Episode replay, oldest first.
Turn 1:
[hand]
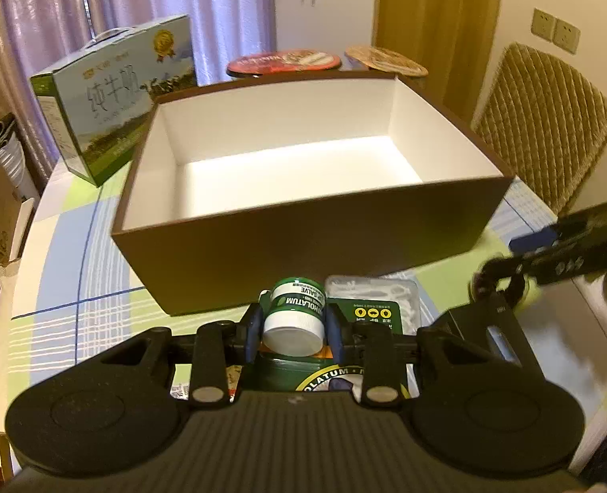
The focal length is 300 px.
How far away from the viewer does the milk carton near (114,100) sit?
14.0 inches, roughly.
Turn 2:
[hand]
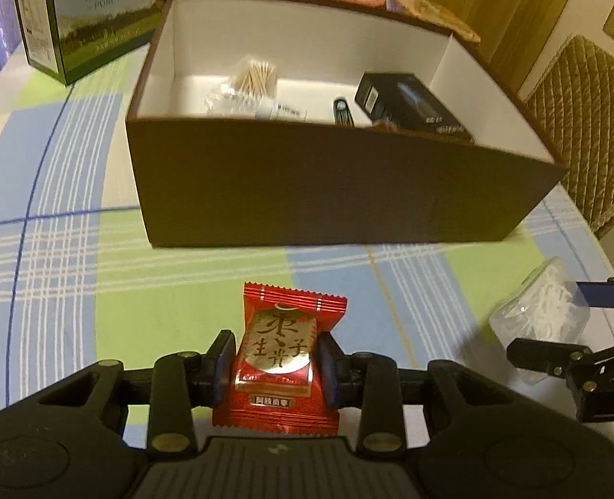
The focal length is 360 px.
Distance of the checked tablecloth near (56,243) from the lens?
I'd estimate 9.2 inches.
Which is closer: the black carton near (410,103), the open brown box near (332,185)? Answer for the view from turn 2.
The open brown box, it seems.
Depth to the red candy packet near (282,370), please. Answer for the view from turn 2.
Roughly 4.6 inches.
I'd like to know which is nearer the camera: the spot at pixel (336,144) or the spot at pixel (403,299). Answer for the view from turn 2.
I'd say the spot at pixel (336,144).
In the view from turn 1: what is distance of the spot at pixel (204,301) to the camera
9.1 inches.
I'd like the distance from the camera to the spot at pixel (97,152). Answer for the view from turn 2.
I'd estimate 11.4 inches.
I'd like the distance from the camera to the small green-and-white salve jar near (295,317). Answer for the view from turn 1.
The camera is 4.9 inches from the small green-and-white salve jar near (295,317).
